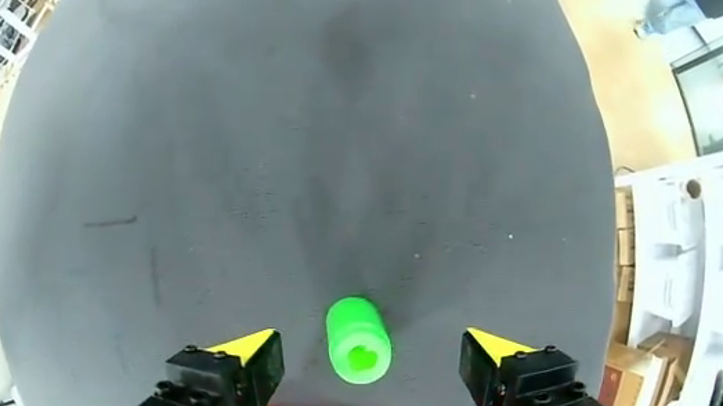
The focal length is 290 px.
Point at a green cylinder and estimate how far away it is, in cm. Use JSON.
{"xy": [358, 339], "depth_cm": 10.0}
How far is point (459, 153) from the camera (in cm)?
15.9
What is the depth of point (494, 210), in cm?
16.1
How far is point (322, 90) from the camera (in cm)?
14.9
